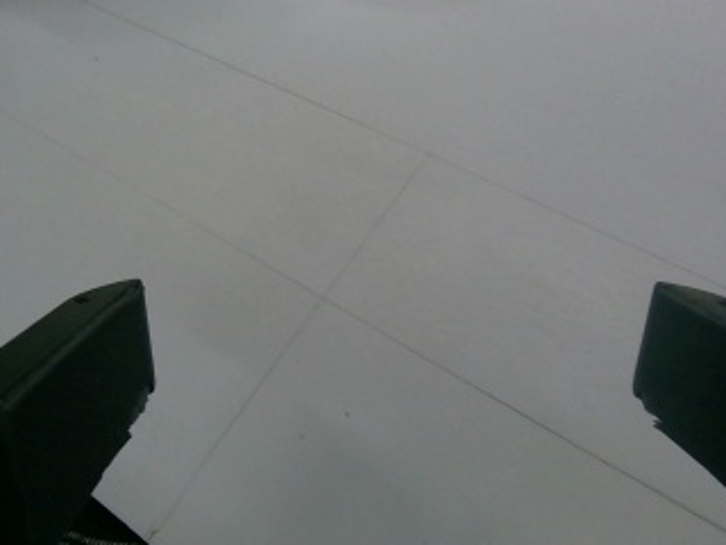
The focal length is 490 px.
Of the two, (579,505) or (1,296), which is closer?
(579,505)

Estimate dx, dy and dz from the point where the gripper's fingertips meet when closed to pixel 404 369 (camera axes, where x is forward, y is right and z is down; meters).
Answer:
(0.085, 0.012, 0.032)

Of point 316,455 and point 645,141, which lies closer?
point 316,455

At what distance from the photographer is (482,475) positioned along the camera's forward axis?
179mm

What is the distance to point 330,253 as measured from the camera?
0.221 meters

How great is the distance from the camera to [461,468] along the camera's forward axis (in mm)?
180

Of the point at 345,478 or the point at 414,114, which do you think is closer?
the point at 345,478

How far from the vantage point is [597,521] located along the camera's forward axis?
0.566ft

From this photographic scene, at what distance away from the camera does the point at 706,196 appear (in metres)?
0.236

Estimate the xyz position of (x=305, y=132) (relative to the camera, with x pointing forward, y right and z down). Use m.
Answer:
(0.254, -0.030, -0.072)

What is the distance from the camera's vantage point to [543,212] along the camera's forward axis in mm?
232

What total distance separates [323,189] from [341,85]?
71 millimetres

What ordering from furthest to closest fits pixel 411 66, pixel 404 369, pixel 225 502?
pixel 411 66 → pixel 404 369 → pixel 225 502

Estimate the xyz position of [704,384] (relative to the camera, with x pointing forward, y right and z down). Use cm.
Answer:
(8.0, 5.5, 1.8)

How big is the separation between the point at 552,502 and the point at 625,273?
10.2 centimetres

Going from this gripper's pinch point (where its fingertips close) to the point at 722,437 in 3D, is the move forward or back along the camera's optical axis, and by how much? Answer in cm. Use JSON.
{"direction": "back", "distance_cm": 3.5}

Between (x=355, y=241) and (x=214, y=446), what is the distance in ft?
0.339

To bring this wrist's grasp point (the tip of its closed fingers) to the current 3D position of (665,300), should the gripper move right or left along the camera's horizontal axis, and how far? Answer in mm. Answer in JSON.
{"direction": "right", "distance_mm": 48}

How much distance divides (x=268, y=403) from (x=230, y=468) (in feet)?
0.089

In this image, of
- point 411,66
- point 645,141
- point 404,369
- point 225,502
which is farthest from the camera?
point 411,66

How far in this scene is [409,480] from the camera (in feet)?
0.585

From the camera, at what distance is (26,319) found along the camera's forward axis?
0.207 meters

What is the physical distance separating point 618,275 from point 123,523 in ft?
0.717

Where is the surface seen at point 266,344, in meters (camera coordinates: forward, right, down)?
(0.202, -0.040, 0.029)

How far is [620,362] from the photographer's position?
0.652 ft

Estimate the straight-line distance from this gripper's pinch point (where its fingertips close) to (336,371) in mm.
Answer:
92

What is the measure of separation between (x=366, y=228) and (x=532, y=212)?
0.254 ft
